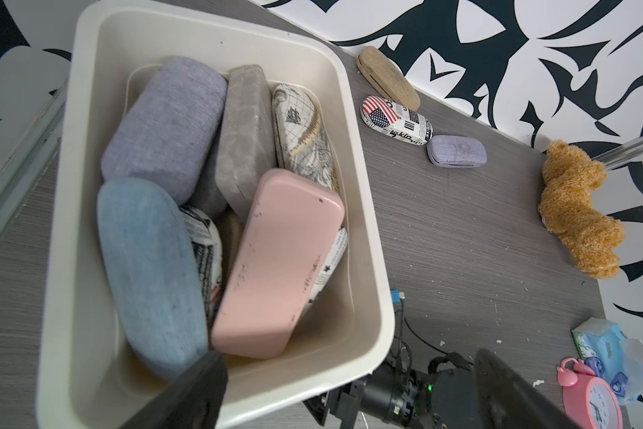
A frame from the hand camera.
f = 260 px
Question: 34 mm of clearance, enough for the pink case at x=278, y=263?
Answer: no

Question: What's the spatial distance between the pink case at x=278, y=263 and the blue case at x=147, y=271, in mm?
Answer: 76 mm

Question: What's the camera depth reading for the blue case at x=147, y=271, in mm?
Answer: 147 mm

Question: From the image, estimate how long the pink case at x=278, y=263 really is. In mm, please.
Answer: 133 mm

Question: Could you estimate how far the pink case at x=278, y=263 is from the camera, in mm?
Answer: 185 mm

